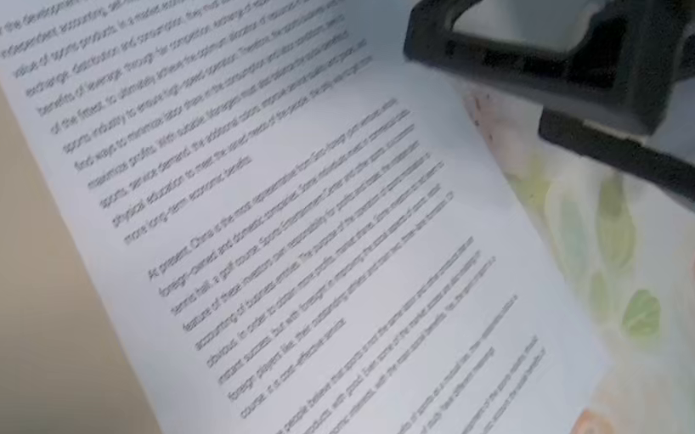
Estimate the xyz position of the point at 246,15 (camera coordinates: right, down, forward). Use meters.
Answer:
(-0.040, -0.068, 0.227)

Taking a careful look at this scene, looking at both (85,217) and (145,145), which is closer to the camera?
(85,217)

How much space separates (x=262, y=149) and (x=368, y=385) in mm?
87

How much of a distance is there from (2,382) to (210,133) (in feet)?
0.341

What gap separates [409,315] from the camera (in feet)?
0.754

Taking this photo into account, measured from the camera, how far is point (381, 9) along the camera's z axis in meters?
0.276

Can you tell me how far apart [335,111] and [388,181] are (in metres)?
0.033

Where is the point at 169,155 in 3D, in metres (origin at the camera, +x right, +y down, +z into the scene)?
(-0.058, -0.019, 0.185)

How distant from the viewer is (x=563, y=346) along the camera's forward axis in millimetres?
284

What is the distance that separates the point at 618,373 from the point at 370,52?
7.16 inches

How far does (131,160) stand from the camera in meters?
0.175

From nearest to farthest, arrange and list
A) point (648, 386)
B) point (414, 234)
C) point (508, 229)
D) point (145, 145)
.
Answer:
point (145, 145) → point (414, 234) → point (508, 229) → point (648, 386)

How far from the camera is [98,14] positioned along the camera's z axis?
0.186 meters

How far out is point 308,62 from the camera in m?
0.238

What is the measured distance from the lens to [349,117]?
24.3cm

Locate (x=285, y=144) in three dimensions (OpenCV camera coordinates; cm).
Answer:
(-2.4, -2.3, 21.8)

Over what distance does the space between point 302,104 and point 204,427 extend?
12.1cm

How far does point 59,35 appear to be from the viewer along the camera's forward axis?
0.174 metres

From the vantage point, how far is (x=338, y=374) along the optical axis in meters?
0.200

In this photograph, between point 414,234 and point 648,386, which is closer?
point 414,234

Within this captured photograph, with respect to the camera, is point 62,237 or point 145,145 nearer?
point 62,237

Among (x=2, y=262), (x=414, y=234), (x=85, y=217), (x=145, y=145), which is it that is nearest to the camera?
(x=2, y=262)

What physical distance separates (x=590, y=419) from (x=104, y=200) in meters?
0.231
